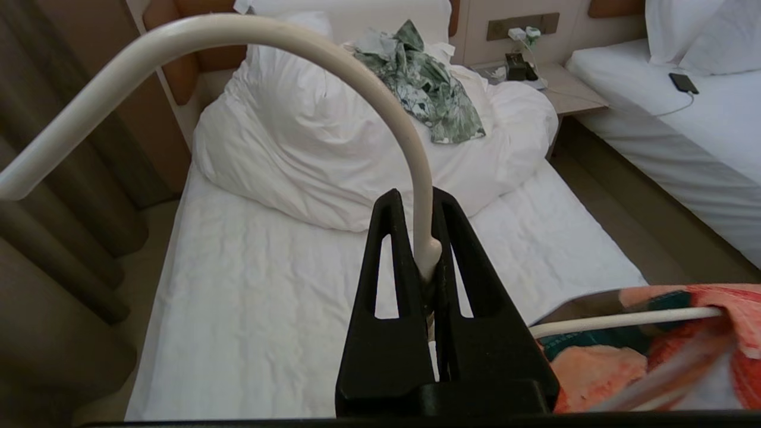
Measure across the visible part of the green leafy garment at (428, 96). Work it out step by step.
Physical size: about 37.9 cm
Endpoints: (376, 30), (464, 141)
Apparent size = sqrt((464 - 376)^2 + (141 - 30)^2) = 142 px
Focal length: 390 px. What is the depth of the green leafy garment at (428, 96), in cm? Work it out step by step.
Distance = focal length * physical size / apparent size = 390 * 37.9 / 142 = 104.1 cm
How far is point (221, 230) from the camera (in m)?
1.104
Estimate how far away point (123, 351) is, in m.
1.409
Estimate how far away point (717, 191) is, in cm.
130.2
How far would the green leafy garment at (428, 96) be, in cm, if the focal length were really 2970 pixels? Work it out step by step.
Distance = focal length * physical size / apparent size = 2970 * 37.9 / 142 = 792.7 cm
